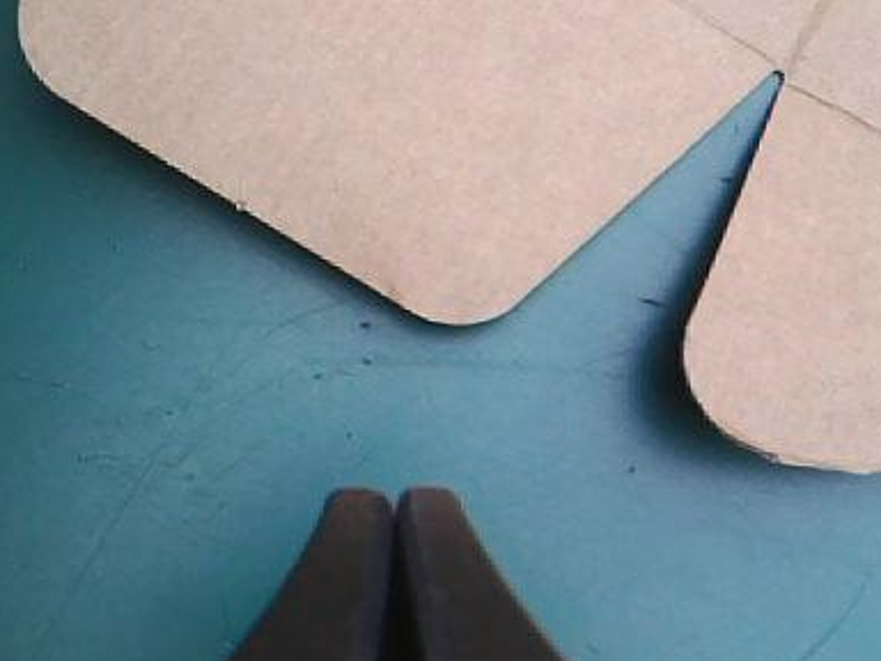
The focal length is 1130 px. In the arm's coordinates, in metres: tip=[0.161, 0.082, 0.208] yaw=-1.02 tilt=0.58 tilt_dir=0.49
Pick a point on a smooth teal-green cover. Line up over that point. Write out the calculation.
Smooth teal-green cover: pixel (5, 411)
Spot straight below the gripper: (357, 548)
Gap right in the image ≈ -0.078 m
Gap up in the image ≈ 0.029 m
Image right, in the arm's axes = (cos(yaw), sin(yaw)) = (cos(-1.02), sin(-1.02)) = (0.523, -0.852)
Image up, in the arm's axes = (-sin(yaw), cos(yaw)) = (0.852, 0.523)
Move = gap right · image right + gap up · image up = -0.078 · (0.523, -0.852) + 0.029 · (0.852, 0.523) = (-0.016, 0.082) m
New position = tip + move = (0.161, 0.082) + (-0.016, 0.082) = (0.145, 0.164) m
Distance to move = √((-0.016)² + 0.082²) = 0.084 m
Lined up already (within 0.02 m)? 0.084 ≥ 0.02, so no
